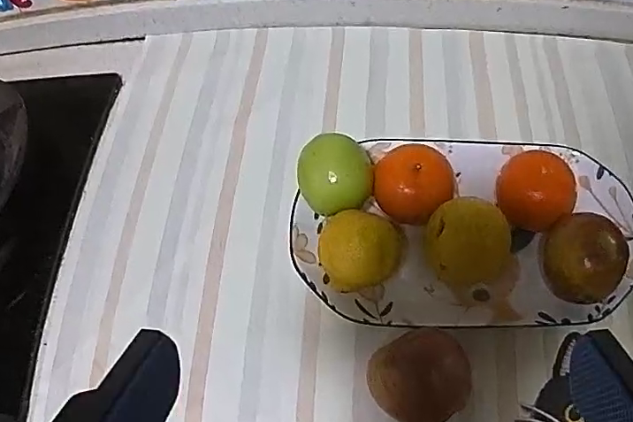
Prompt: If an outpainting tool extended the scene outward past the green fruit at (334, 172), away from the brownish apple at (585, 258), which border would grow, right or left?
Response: left

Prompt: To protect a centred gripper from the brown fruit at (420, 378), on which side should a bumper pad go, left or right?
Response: right

